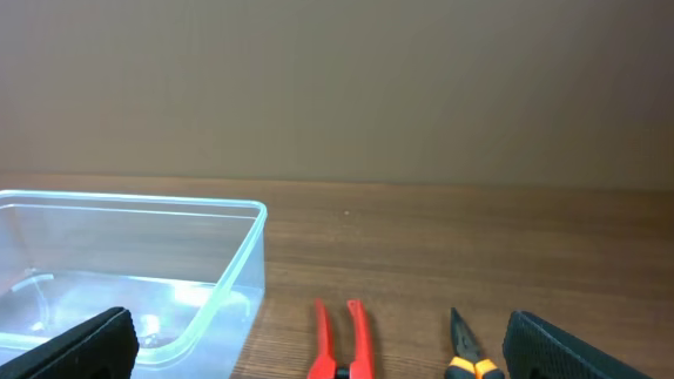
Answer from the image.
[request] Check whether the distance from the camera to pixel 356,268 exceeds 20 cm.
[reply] yes
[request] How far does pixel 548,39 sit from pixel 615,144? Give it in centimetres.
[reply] 19.0 cm
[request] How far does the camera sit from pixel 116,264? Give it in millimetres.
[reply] 407 mm
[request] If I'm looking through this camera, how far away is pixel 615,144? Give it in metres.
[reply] 0.565 m
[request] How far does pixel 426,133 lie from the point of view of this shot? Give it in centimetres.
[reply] 59.0 cm
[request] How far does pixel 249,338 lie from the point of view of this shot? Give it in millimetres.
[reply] 336 mm
